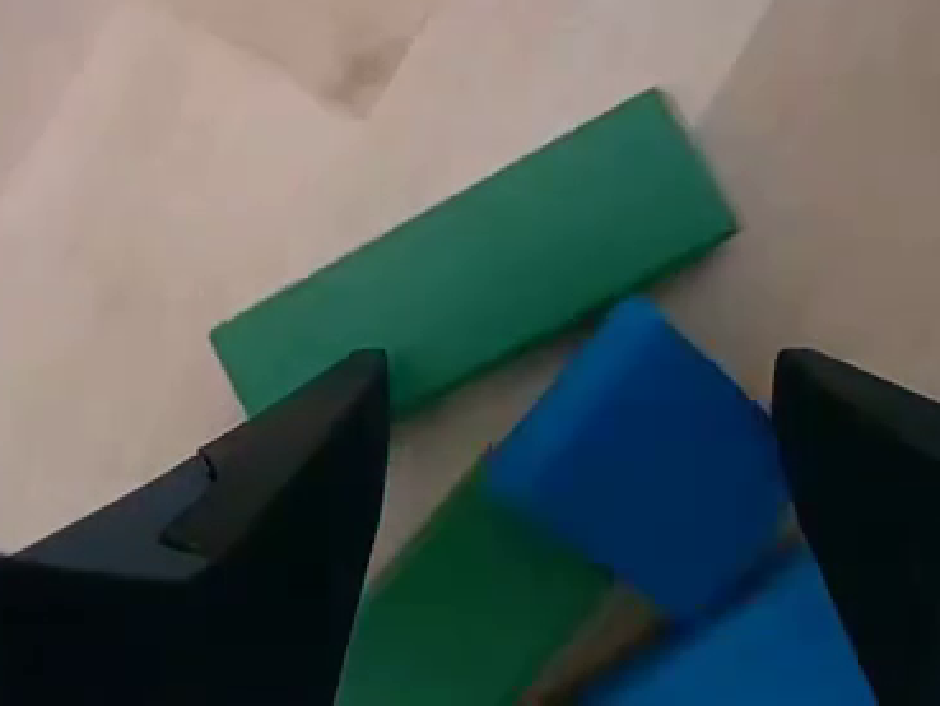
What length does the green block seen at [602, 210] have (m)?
0.074 m
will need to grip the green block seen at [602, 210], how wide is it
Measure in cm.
2.3 cm
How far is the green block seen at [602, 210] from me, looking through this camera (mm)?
117 mm
